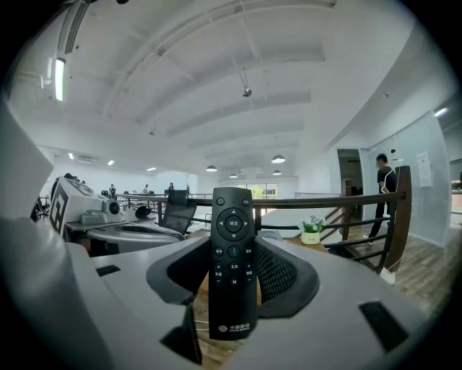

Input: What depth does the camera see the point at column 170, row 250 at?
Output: 6 cm
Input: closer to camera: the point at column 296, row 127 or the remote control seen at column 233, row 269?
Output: The remote control seen at column 233, row 269
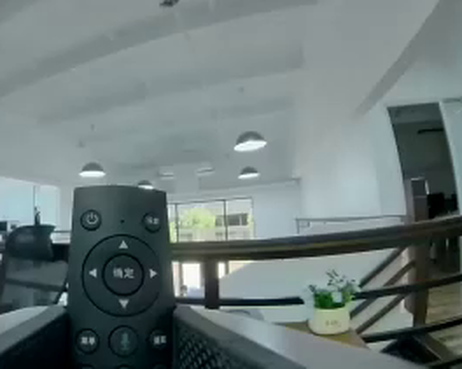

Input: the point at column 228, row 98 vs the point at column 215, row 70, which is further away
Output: The point at column 228, row 98
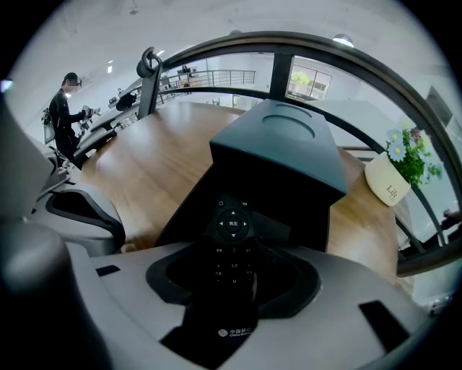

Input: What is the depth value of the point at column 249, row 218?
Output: 10 cm
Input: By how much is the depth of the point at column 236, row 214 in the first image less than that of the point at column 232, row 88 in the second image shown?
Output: 463 cm
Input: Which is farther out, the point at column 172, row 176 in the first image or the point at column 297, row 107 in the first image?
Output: The point at column 172, row 176 in the first image
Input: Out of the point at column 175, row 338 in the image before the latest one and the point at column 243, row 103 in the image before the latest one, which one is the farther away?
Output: The point at column 243, row 103 in the image before the latest one
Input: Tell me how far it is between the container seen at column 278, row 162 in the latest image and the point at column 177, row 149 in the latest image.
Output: 21 cm
